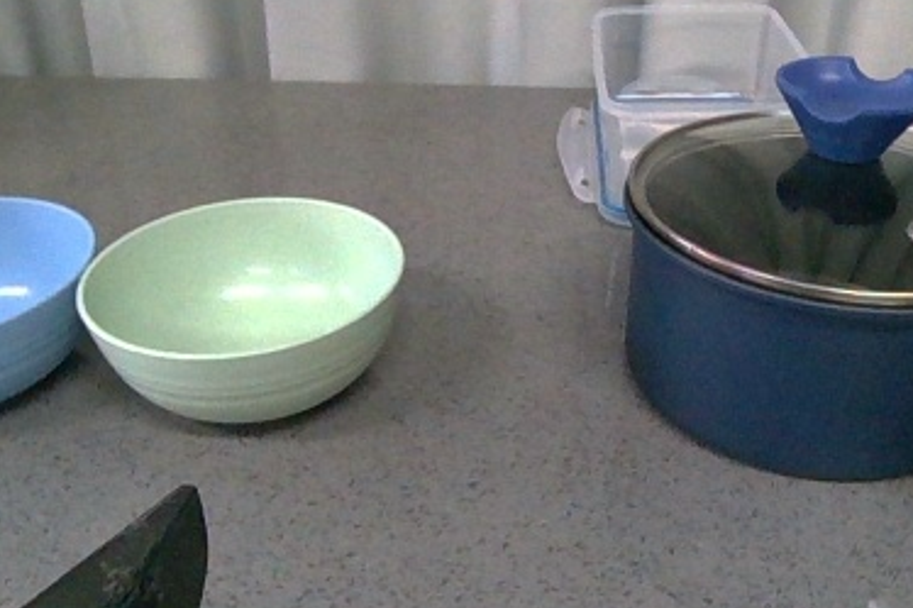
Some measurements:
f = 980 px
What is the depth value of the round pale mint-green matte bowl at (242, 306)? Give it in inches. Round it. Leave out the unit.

18

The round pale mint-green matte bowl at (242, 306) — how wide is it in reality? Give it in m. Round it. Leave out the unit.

0.13

